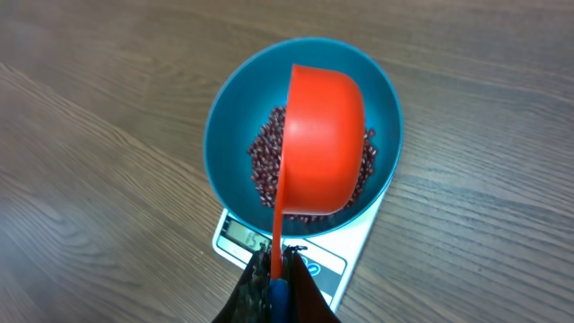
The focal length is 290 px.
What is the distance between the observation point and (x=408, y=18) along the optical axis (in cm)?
33.4

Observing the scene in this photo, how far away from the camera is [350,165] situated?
0.090 metres

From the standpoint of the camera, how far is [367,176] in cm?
26.2

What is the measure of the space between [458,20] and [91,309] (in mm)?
576

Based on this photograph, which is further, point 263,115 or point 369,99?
point 263,115

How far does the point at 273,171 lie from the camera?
28.0cm

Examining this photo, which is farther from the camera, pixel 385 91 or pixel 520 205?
pixel 520 205

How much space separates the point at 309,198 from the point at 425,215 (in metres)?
0.235

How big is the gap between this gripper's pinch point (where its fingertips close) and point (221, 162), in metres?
0.189

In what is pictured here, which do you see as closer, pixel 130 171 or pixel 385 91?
pixel 385 91

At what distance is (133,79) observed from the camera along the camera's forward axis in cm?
46.2

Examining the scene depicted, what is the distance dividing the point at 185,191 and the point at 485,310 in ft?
1.127

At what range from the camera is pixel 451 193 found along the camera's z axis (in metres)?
0.279

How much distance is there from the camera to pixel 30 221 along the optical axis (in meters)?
0.467

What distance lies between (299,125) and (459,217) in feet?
0.835

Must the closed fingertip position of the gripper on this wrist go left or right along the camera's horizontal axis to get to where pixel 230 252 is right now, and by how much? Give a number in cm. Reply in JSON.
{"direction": "left", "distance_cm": 6.1}

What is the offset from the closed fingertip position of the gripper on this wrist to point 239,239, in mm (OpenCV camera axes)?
(-49, 53, 228)

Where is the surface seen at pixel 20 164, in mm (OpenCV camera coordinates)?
(-467, 8, 510)

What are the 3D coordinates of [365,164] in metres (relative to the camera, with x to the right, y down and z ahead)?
(0.073, 0.004, 0.263)

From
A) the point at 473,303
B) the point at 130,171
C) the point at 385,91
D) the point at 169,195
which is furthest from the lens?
the point at 130,171

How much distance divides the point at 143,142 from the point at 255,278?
409 millimetres

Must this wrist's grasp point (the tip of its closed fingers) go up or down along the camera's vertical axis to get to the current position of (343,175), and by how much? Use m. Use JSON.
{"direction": "up", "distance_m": 0.030}

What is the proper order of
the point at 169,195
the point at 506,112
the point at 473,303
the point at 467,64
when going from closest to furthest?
the point at 473,303 < the point at 506,112 < the point at 467,64 < the point at 169,195

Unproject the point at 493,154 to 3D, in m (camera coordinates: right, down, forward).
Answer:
(0.199, -0.005, 0.275)

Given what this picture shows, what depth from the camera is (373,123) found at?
0.886 feet

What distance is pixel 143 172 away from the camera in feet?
1.352

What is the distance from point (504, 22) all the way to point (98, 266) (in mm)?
575
